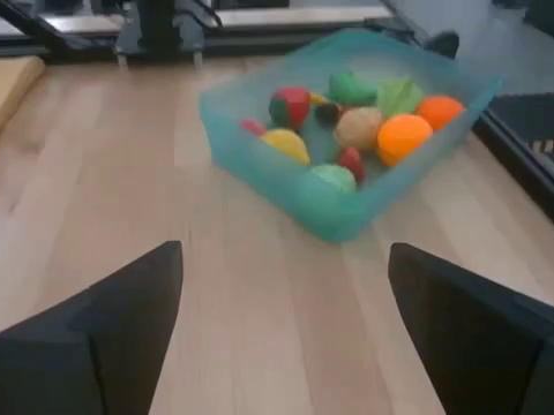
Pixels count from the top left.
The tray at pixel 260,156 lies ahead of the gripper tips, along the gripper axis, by 21.7 cm.
